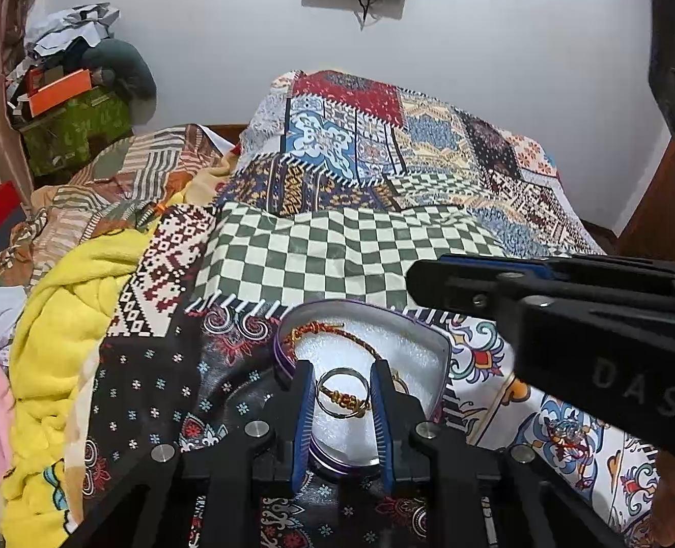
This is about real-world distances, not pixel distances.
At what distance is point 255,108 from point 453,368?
1.451m

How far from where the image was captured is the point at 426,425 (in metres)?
0.077

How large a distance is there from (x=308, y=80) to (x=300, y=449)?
688 mm

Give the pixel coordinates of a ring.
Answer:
(343, 398)

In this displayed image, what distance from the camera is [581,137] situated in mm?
1231

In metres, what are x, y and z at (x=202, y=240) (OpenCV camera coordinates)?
(-0.119, -0.031, 0.256)

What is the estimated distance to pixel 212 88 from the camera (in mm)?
1183

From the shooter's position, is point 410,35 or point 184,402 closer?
point 184,402

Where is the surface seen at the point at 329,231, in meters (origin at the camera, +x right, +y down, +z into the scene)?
(-0.007, -0.034, 0.251)

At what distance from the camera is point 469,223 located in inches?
11.26

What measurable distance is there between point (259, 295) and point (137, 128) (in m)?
1.658

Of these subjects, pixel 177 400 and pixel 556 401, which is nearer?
pixel 177 400

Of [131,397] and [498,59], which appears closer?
[131,397]

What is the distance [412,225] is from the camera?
278mm

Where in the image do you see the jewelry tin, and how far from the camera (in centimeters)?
(438, 351), 17.1 centimeters

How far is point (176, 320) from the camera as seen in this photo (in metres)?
0.187

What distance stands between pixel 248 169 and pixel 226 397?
1.182ft

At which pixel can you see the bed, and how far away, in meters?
(343, 264), 0.234 meters

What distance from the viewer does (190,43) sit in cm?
100.1

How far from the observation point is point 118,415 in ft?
0.488
